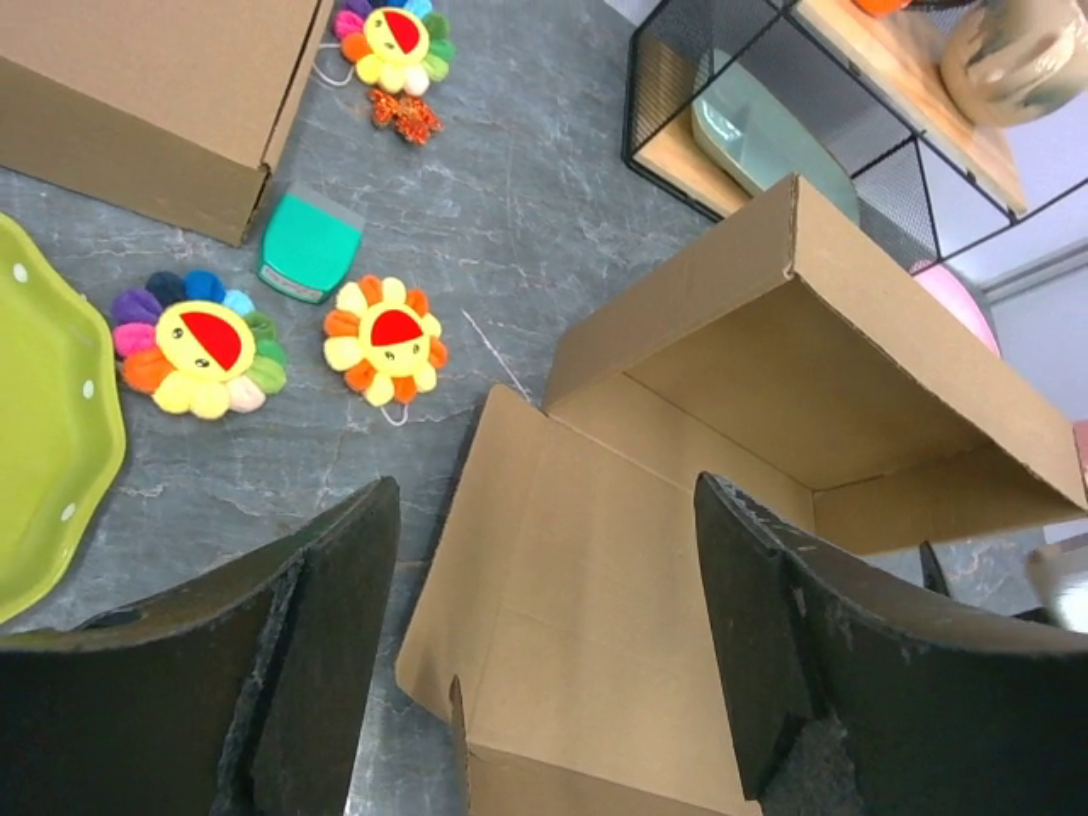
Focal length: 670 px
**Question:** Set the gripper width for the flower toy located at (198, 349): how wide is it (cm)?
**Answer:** 6.5 cm

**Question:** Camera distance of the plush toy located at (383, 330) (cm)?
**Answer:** 33.2 cm

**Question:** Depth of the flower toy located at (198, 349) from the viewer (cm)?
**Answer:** 28.0 cm

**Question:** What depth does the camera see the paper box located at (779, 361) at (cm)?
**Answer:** 39.5 cm

